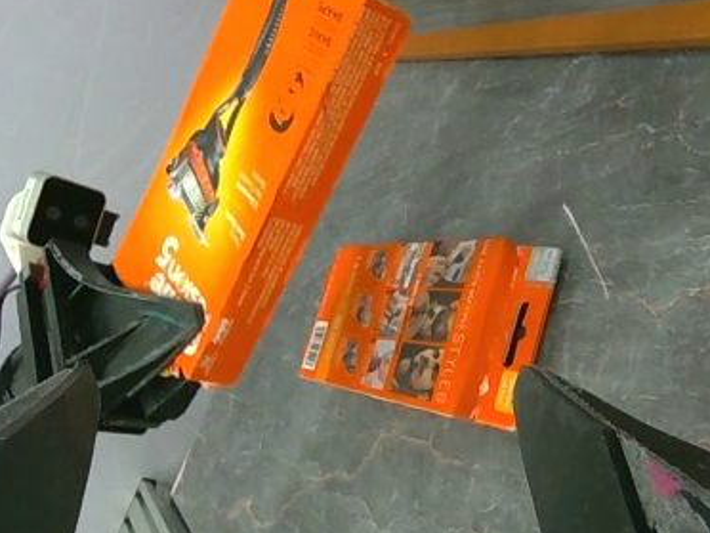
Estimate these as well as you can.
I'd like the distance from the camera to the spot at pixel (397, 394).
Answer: 42.6 centimeters
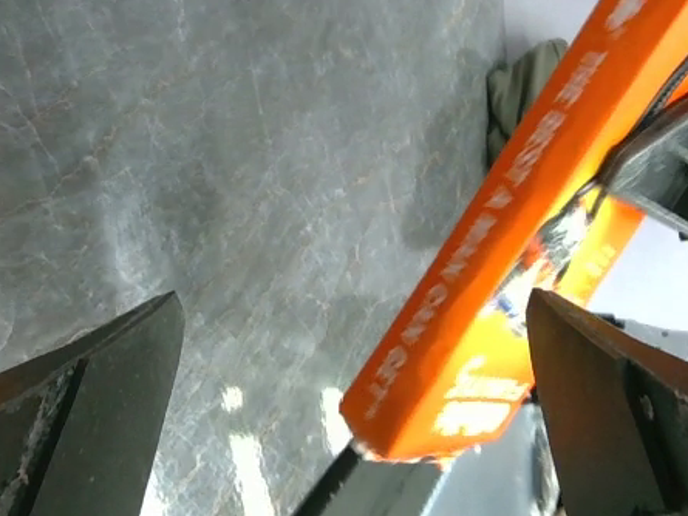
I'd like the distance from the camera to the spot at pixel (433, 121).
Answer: 53.9 centimeters
